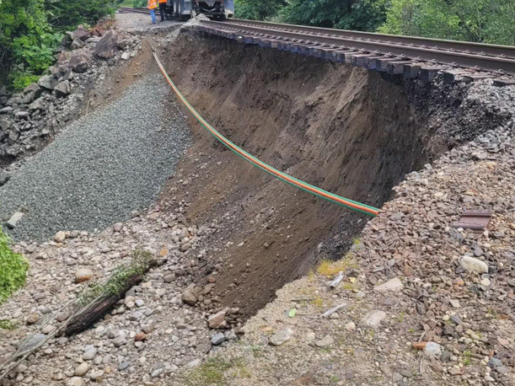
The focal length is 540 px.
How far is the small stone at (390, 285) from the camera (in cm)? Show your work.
Edges: (374, 290), (401, 280)
True size ≈ 23.3 cm
Size in pixels = √((401 − 374)² + (290 − 280)²) = 29 px
Distance = focal length × true size / size in pixels = 540 × 23.3 / 29 = 433.9 cm
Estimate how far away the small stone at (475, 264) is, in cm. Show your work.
Edges: (458, 260), (488, 269)
True size ≈ 25.1 cm
Size in pixels = √((488 − 458)² + (269 − 260)²) = 31 px
Distance = focal length × true size / size in pixels = 540 × 25.1 / 31 = 437.2 cm
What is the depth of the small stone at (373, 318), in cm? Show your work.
Edges: (362, 319), (384, 319)
True size ≈ 17.2 cm
Size in pixels = 384 − 362 = 22 px
Distance = focal length × true size / size in pixels = 540 × 17.2 / 22 = 422.2 cm
